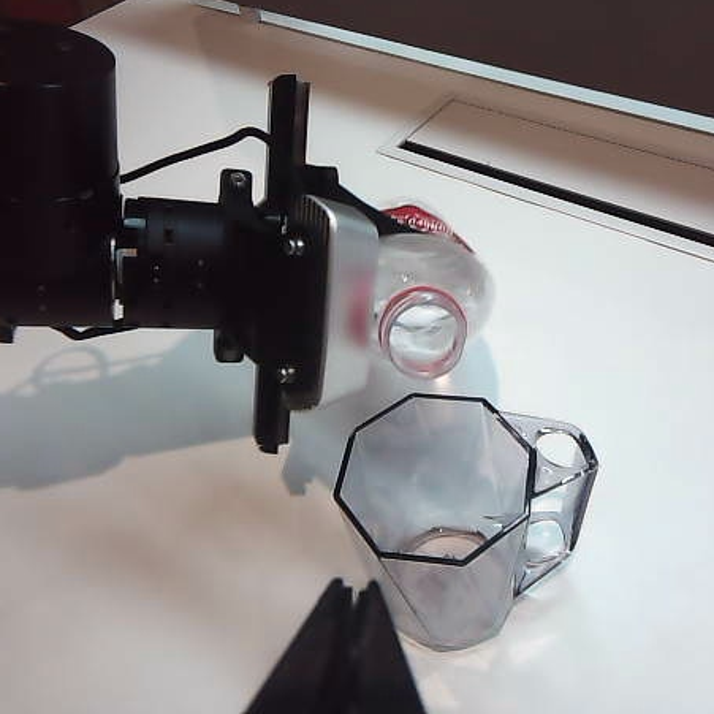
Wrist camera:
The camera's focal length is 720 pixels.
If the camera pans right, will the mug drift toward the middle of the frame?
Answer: Yes
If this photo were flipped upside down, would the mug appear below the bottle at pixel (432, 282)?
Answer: No
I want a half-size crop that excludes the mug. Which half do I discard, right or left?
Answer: Right
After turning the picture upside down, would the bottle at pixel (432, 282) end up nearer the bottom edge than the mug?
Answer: Yes
